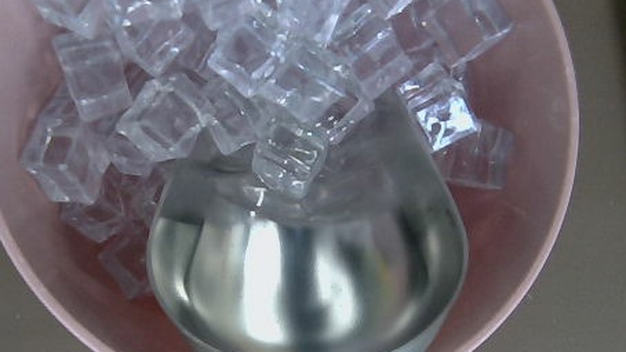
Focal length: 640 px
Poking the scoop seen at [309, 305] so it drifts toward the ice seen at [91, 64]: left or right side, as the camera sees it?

right

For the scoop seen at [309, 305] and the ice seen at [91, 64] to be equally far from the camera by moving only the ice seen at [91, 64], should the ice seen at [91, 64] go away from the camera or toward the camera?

toward the camera

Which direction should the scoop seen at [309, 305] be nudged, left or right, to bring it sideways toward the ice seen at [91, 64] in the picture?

left

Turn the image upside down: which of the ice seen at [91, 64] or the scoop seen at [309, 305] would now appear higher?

the scoop

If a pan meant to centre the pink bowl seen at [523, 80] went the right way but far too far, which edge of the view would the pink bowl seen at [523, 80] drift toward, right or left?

left

